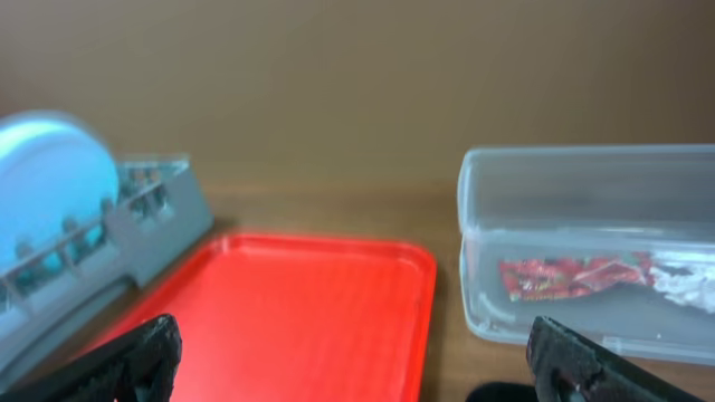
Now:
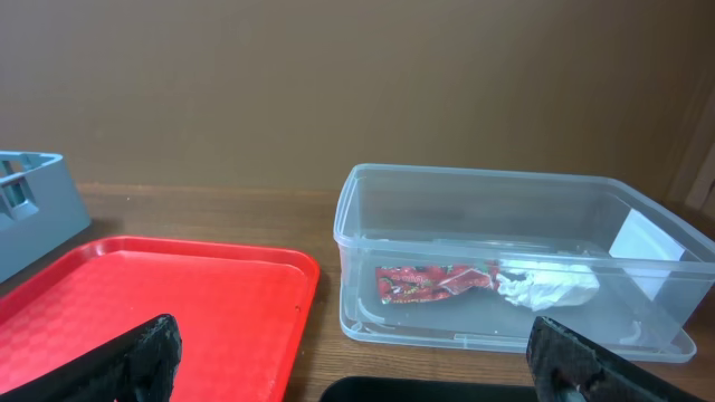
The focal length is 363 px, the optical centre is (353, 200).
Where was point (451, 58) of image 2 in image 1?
[569, 21]
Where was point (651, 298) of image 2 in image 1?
out of view
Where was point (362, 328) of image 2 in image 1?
[491, 327]
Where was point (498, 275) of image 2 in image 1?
[652, 269]
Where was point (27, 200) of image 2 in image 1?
[165, 205]
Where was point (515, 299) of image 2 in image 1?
[680, 298]
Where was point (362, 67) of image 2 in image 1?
[463, 45]
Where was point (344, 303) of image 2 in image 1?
[468, 299]
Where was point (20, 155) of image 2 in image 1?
[157, 166]
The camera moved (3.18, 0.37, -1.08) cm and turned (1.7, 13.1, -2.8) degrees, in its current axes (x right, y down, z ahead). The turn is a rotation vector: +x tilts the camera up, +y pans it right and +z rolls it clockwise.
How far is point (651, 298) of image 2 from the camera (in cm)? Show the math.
In image 1: out of view, so can't triangulate
Depth ≈ 30.9 cm
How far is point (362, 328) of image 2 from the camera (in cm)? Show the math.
In image 1: (491, 327)
Lens distortion: small
Without the rotation = (491, 327) rotated by (-1.7, -13.1, 2.8) degrees = (397, 336)
Shift in x = 397 - 362 = 35 px
Pixels from centre = 397 - 353 = 44 px
Depth = (focal length · move right - pixels from centre · move ahead) / shift = (363 · 3.18 - 44 · (-1.08)) / 35 = (1154.34 - (-47.52)) / 35 = 1201.86 / 35 = 34.3 cm
